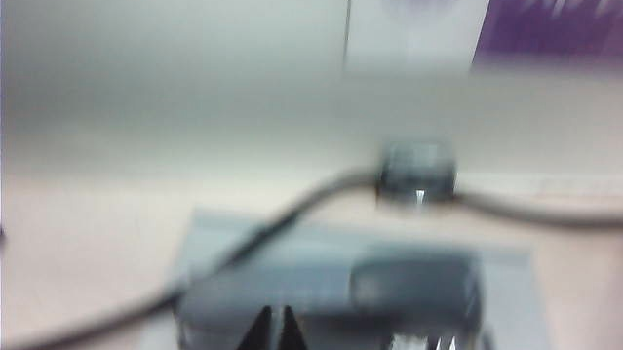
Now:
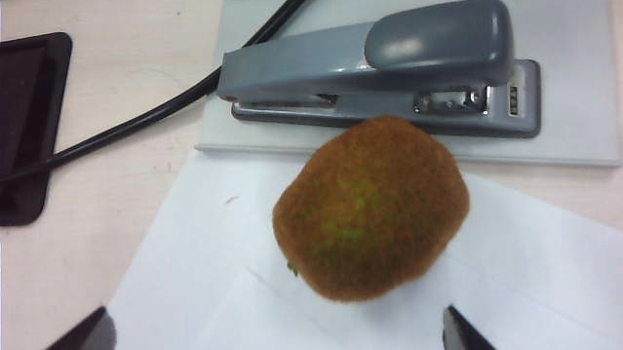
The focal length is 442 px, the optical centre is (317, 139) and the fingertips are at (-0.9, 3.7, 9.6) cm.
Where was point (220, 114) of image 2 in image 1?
[159, 342]
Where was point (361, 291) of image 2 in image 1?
out of view
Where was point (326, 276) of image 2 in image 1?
out of view
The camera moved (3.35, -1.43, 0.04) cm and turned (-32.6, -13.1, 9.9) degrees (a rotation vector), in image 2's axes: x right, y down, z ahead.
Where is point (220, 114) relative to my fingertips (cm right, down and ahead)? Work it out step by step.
Same point in image 1: (159, 342)
Lens distortion: small
Corrected for the turn = (159, 342) rotated by (32.6, 13.1, -9.9) degrees = (288, 87)
Shift in x = 288 - 220 = 68 px
Pixels from centre = 288 - 317 = -29 px
Depth = (focal length · move right - pixels from centre · move ahead) / shift = (442 · 3.35 - (-29) · 0.04) / 68 = (1480.7 - (-1.16)) / 68 = 1481.86 / 68 = 21.8 cm
Right of the camera = (x - centre x) · depth / focal length = (220 - 317) · 21.8 / 442 = -4.8 cm
Down from the camera = (y - centre y) · depth / focal length = (114 - 139) · 21.8 / 442 = -1.2 cm
From the fingertips = (right, down, depth) - fingertips = (-4.8, -1.2, 21.8) - (-0.9, 3.7, 9.6) = (-3.9, -4.9, 12.2) cm
Between the fingers? no
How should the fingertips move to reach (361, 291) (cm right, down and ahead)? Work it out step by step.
Same point in image 1: out of view, so can't triangulate
Estimated depth ≈ 13.4 cm
Right of the camera = (x - centre x) · depth / focal length = (361 - 317) · 13.4 / 442 = 1.3 cm
Down from the camera = (y - centre y) · depth / focal length = (291 - 139) · 13.4 / 442 = 4.6 cm
From the fingertips = (right, down, depth) - fingertips = (1.3, 4.6, 13.4) - (-0.9, 3.7, 9.6) = (2.2, 0.9, 3.8) cm
Between the fingers? no
